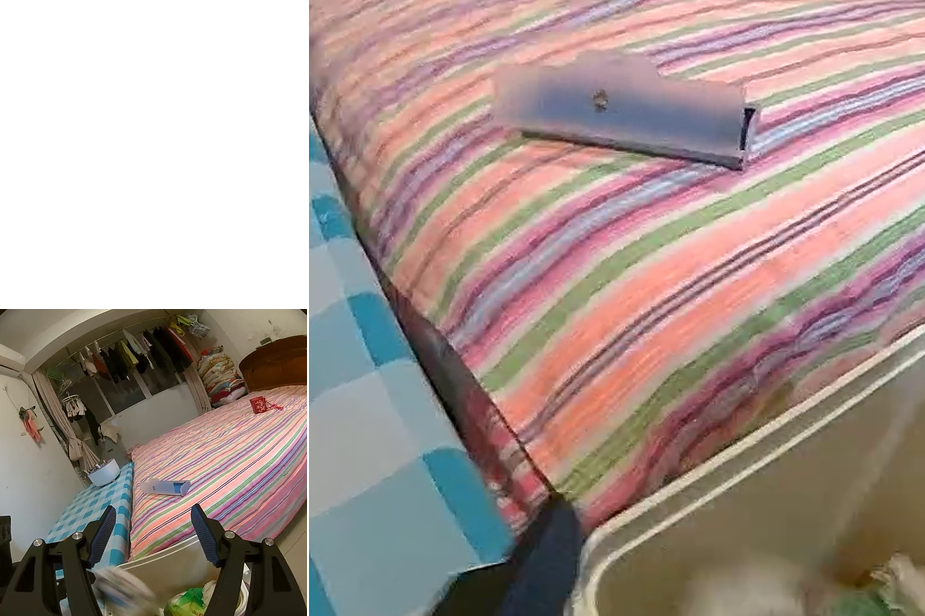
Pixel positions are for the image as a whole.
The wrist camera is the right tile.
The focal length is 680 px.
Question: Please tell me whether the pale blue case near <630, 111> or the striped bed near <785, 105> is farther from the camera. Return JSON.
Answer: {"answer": "striped bed"}

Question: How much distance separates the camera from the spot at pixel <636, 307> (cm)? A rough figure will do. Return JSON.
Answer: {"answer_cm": 31}

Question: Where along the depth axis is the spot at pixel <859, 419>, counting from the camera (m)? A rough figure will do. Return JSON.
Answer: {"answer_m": 0.26}

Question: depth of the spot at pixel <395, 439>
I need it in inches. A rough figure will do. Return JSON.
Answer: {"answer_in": 10}

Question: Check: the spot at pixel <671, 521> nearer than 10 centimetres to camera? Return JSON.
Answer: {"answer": false}

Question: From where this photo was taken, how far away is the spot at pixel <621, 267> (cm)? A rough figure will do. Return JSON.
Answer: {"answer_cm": 32}

